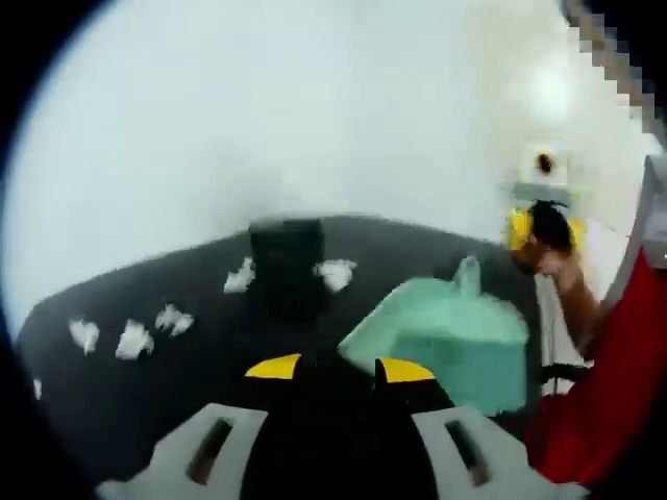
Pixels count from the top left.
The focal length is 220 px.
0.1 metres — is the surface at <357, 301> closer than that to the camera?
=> No
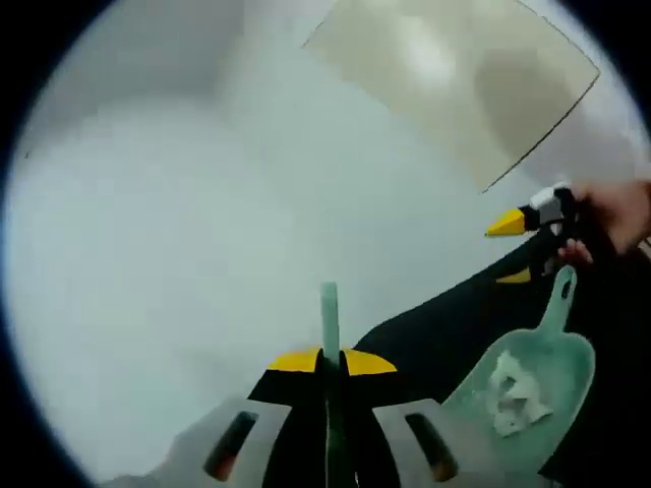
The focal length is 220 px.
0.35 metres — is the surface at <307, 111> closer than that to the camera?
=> No
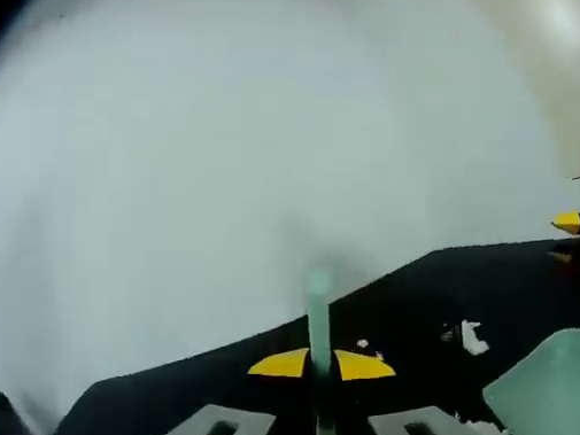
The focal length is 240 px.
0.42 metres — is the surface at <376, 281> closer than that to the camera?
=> No
